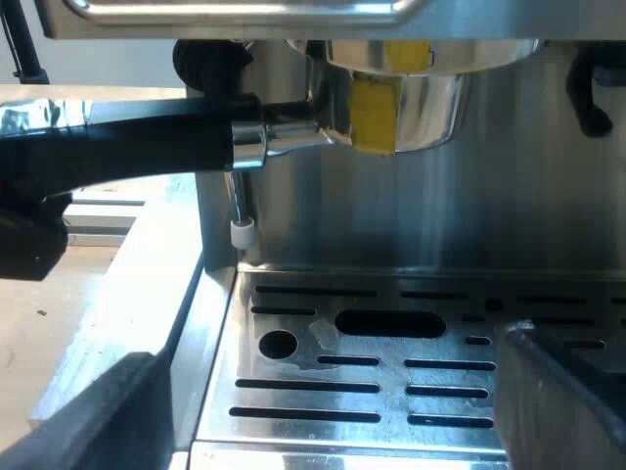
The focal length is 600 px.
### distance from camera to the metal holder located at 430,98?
20.1 cm

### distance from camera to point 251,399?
27.2 cm

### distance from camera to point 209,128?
20.8 cm

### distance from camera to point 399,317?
31.2 cm

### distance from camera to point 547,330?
30.2 cm

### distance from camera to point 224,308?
32.3 cm

